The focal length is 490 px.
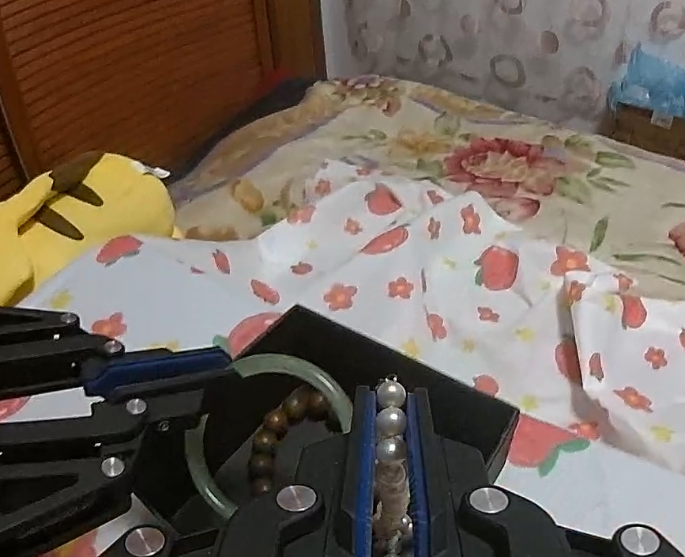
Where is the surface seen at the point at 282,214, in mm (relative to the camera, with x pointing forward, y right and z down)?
(918, -115, -120)

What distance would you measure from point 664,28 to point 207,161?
163.4cm

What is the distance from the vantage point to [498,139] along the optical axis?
1.11m

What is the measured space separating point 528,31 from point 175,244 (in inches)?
68.60

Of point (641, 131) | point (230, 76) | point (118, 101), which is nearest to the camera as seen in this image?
point (118, 101)

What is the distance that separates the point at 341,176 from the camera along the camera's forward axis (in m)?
0.97

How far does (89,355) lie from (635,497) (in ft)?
0.85

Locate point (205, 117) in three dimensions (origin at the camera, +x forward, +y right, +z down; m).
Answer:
(1.128, -0.346, -0.395)

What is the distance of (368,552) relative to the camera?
0.07 metres

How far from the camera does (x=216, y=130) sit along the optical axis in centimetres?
114.3

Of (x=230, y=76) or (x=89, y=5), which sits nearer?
(x=89, y=5)

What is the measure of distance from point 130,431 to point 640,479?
238mm

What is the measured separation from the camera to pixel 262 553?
0.07 metres

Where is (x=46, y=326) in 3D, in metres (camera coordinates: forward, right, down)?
(0.168, -0.119, 0.018)

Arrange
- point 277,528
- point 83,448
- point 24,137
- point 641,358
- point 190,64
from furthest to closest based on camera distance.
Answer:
point 190,64 → point 24,137 → point 641,358 → point 83,448 → point 277,528

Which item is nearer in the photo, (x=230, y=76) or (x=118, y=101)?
(x=118, y=101)

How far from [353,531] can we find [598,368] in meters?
0.55

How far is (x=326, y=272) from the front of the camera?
696 mm

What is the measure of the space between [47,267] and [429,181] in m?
0.75

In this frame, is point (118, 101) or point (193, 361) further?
point (118, 101)

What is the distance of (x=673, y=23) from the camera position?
50.92 inches

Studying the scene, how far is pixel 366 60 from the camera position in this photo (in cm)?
216.6

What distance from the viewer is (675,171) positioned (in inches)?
36.71
